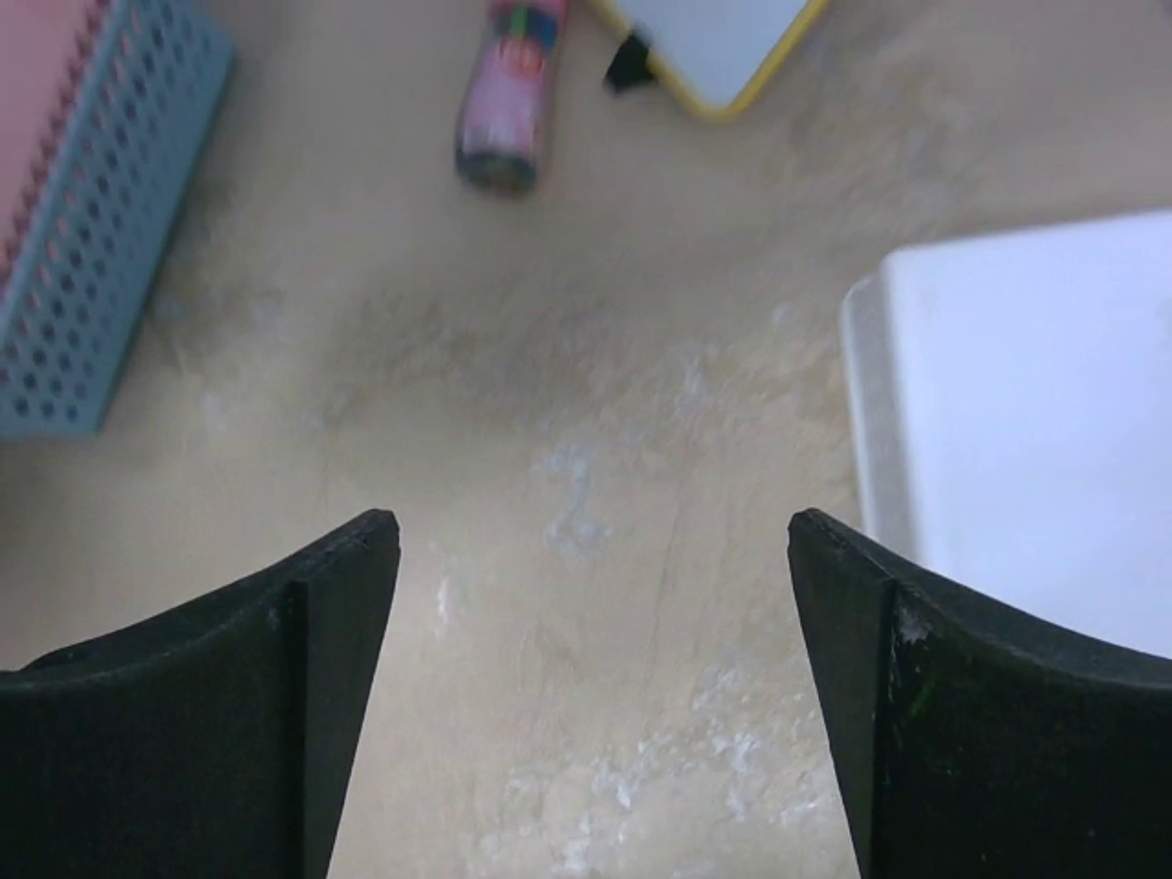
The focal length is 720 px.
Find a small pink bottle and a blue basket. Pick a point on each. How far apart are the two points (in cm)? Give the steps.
Small pink bottle: pixel (510, 90), depth ≈ 36.2 cm
Blue basket: pixel (152, 86), depth ≈ 40.3 cm
Gap across the image ≈ 21.0 cm
Depth gap = 40.3 − 36.2 = 4.1 cm
Distance = √(gap across the image² + depth gap²) = √(21.0² + 4.1²) = 21.4 cm
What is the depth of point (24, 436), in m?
0.469
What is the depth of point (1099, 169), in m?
0.334
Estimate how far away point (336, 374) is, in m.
0.419
